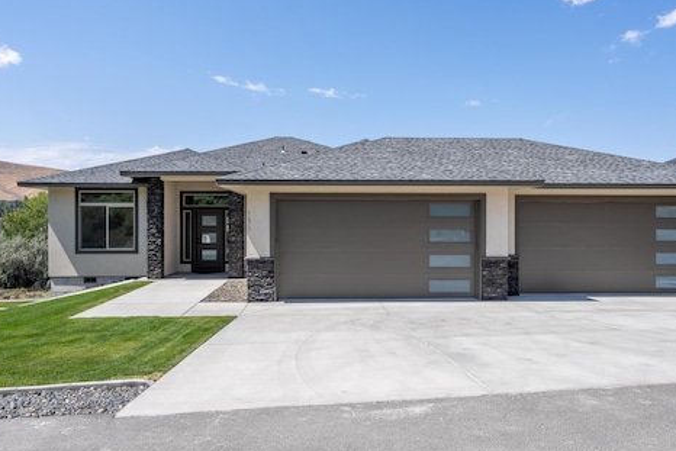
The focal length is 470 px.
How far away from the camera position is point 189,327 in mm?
8605

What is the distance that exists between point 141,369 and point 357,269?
6487 millimetres

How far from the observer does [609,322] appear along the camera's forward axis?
869cm

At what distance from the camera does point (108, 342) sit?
7.56 m

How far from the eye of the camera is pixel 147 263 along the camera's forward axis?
614 inches

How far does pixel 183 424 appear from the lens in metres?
4.39

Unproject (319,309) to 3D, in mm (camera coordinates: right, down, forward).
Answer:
(-384, 1849, 10352)

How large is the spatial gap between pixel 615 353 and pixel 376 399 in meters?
3.93

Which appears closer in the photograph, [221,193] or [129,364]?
[129,364]

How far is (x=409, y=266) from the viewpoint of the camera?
38.5 feet

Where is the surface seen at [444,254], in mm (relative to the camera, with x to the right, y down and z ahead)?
(2707, 733, 11781)

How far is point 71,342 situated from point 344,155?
7.88 m

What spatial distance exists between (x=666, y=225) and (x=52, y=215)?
1830cm

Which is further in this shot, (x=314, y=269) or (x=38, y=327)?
(x=314, y=269)

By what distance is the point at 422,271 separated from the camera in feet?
38.5

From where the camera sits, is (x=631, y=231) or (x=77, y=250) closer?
(x=631, y=231)

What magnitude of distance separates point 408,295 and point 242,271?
5.79 meters

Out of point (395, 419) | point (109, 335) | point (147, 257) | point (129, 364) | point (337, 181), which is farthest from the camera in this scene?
point (147, 257)

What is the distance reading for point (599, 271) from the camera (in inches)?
481

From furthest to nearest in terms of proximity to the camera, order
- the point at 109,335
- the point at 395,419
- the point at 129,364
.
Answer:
the point at 109,335, the point at 129,364, the point at 395,419

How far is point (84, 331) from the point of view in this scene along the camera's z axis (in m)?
8.38

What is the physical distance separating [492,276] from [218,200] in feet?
31.4

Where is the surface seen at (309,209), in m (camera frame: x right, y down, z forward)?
(-0.69, -0.40, 11.78)
